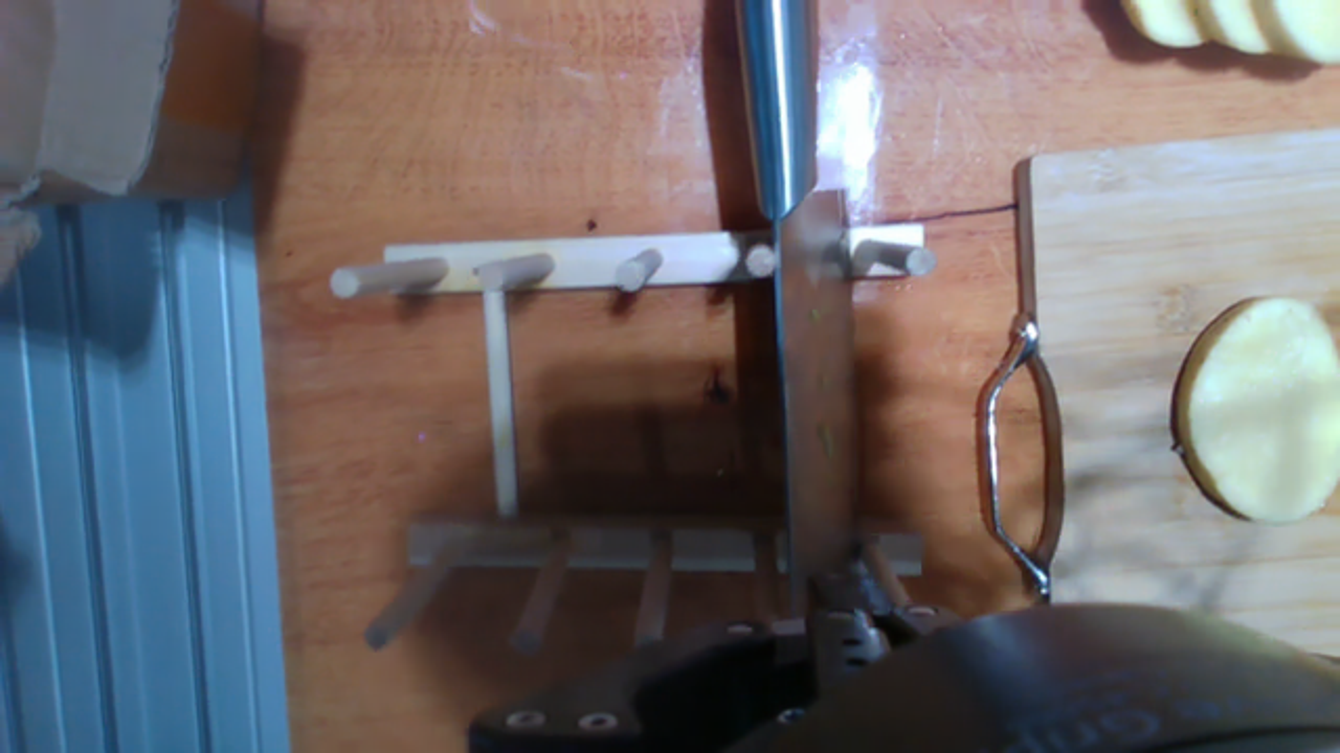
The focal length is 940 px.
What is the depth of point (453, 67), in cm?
38.0
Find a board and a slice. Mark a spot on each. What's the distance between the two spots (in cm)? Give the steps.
Board: pixel (1175, 229), depth ~ 36.1 cm
Slice: pixel (1259, 385), depth ~ 35.4 cm
Difference across the image ~ 6.6 cm
Depth difference = 36.1 - 35.4 = 0.7 cm
Total distance = sqrt(difference across the image**2 + depth difference**2) = sqrt(6.6**2 + 0.7**2) = 6.6 cm
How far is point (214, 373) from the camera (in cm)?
40.0
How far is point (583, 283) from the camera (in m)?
0.370
